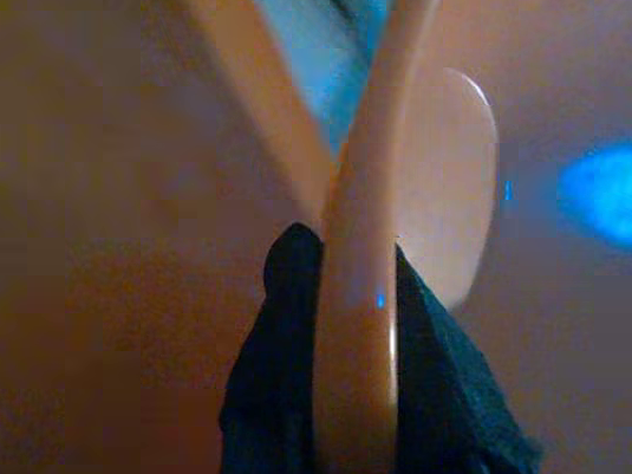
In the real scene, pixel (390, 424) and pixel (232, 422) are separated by 2 cm, point to point.
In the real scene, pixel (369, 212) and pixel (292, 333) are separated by 2 cm, point to point.
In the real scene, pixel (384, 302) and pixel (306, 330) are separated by 1 cm, point to point.
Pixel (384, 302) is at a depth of 6 cm.
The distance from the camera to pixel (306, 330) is 6 cm.
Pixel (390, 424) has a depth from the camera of 6 cm.
